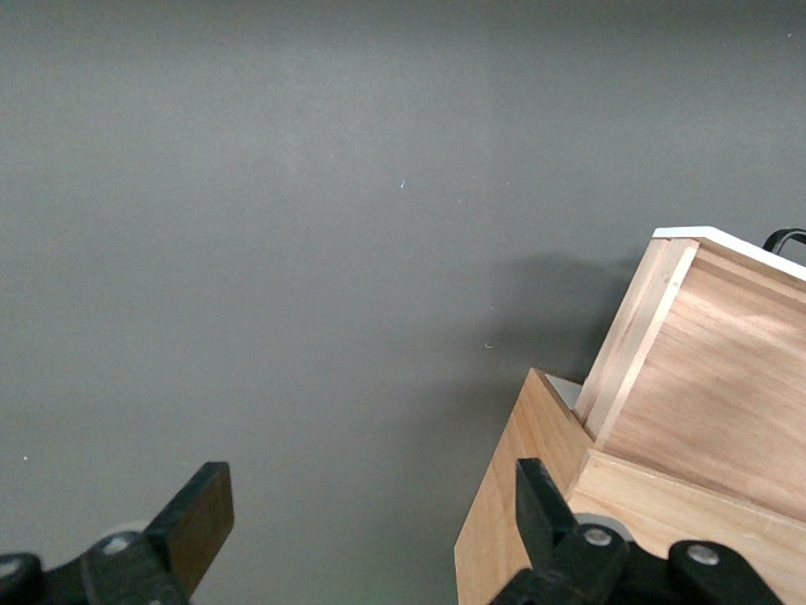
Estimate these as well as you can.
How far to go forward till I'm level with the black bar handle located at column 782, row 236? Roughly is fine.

The black bar handle located at column 782, row 236: 24 cm.

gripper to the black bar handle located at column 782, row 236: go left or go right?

Going by the photo, right.

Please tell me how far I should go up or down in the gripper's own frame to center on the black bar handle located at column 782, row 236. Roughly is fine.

Just 10 cm up.

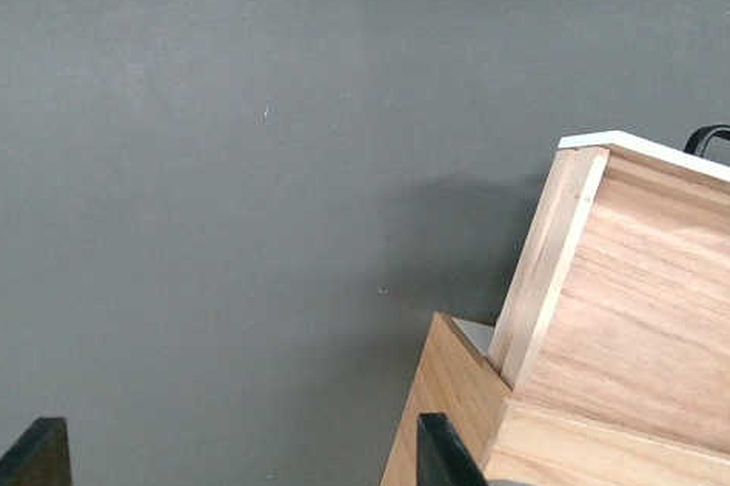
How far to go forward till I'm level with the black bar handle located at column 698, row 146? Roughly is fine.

The black bar handle located at column 698, row 146: 26 cm.

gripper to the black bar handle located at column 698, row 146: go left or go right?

Going by the photo, right.

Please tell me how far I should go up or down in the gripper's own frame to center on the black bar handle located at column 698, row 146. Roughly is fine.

Just 10 cm up.

